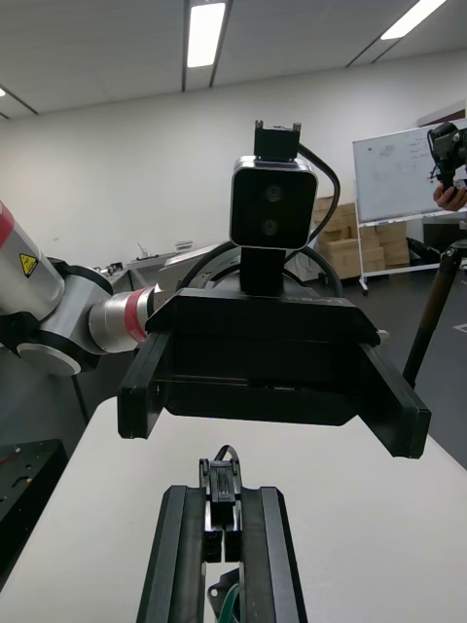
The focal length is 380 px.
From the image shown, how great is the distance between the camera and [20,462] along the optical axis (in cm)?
182.4

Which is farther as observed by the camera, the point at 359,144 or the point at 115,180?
the point at 115,180

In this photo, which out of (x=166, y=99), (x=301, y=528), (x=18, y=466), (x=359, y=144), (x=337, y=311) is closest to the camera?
(x=337, y=311)

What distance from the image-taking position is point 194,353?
0.642ft

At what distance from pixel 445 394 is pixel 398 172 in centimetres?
263.7

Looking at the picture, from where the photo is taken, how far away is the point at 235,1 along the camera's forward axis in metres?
3.016

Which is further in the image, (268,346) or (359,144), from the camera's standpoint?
(359,144)

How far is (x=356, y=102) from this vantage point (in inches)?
177.21

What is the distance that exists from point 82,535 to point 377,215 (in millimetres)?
4160

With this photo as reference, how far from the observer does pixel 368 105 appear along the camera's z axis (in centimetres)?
451.0

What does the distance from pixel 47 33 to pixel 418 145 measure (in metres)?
3.550

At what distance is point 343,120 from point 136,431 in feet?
16.998

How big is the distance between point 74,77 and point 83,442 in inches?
159.08

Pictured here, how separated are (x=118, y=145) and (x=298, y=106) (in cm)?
217.1

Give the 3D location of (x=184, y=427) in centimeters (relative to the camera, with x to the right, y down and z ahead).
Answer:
(-10.0, 26.4, 87.6)

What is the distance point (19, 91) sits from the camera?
383.4 cm

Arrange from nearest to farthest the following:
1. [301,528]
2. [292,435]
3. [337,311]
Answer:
[337,311], [301,528], [292,435]

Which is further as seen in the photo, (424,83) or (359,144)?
(424,83)

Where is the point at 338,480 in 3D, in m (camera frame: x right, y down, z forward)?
(0.183, 0.279, 0.633)

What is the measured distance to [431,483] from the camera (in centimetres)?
59.2

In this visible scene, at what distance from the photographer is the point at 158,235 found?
15.364ft

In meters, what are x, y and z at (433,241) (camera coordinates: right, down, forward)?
(2.513, -0.865, 4.649)

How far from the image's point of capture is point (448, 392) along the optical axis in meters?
2.274
